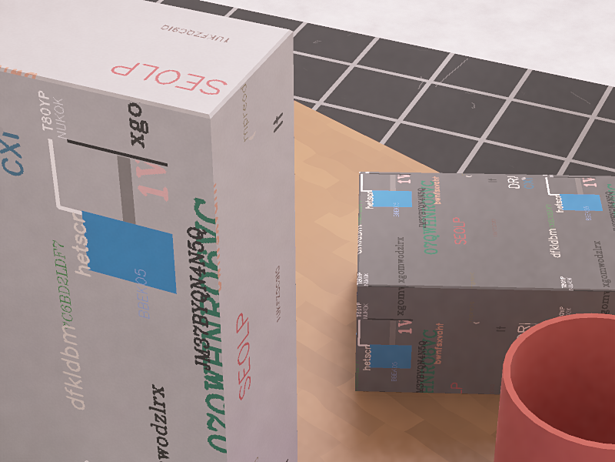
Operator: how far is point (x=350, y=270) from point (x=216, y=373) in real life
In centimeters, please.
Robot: 37.8 cm
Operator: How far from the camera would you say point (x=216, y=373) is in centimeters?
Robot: 44.6 cm
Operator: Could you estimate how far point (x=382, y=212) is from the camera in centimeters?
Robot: 74.7 cm
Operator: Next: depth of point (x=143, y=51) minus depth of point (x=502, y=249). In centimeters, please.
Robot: -29.9 cm
